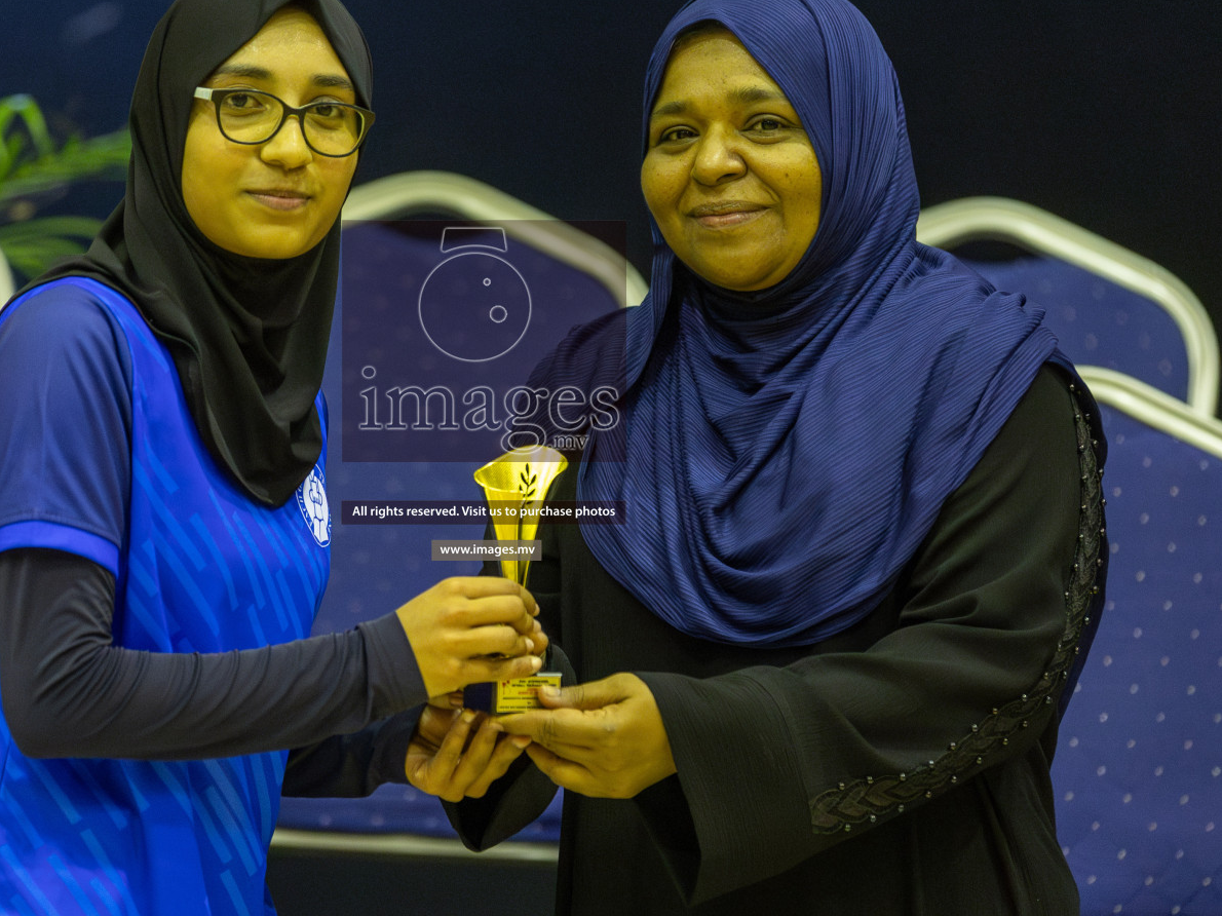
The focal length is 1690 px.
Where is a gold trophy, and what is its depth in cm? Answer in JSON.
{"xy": [518, 524], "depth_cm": 127.6}
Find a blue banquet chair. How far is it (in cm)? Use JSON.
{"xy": [419, 461], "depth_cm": 133.7}
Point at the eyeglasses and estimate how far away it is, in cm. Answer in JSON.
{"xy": [272, 114], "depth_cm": 126.8}
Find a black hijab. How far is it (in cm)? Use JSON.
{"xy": [204, 282], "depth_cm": 126.7}
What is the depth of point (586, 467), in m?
1.44
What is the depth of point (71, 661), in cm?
111.1
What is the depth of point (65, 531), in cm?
112.1
